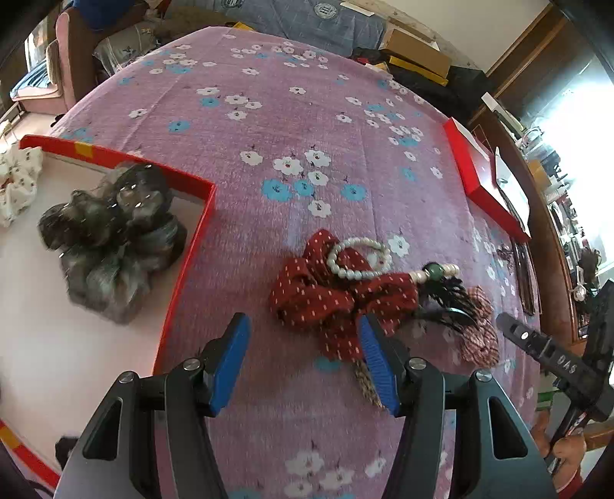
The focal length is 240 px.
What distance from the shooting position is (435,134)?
14.74 inches

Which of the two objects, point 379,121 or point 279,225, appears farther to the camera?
point 379,121

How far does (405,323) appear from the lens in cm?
18.8

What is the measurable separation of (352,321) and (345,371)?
0.05 meters

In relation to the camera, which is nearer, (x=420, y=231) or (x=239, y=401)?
(x=239, y=401)

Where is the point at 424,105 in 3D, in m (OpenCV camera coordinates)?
(0.267, -0.339, 0.400)

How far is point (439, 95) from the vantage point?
817mm

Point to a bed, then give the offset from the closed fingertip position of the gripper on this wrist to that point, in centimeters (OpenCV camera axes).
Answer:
(307, 115), offset (0.2, -20.6, 12.0)

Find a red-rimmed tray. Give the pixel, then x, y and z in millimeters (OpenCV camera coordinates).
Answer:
[192,246], at (-65, -6, 125)

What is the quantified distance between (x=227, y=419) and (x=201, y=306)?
77mm

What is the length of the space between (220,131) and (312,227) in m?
0.14

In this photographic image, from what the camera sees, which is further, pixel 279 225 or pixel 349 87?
pixel 349 87

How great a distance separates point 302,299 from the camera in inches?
5.48

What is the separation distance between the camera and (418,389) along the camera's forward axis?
0.06m

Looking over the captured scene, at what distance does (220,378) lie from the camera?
0.07m

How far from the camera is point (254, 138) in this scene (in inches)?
8.23

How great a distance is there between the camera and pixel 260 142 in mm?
209

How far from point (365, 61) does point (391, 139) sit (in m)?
0.93

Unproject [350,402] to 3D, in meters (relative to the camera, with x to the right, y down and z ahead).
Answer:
(0.033, 0.108, 0.148)

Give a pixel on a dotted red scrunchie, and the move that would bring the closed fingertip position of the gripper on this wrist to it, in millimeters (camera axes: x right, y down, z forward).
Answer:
[330, 303], offset (15, -7, 9)
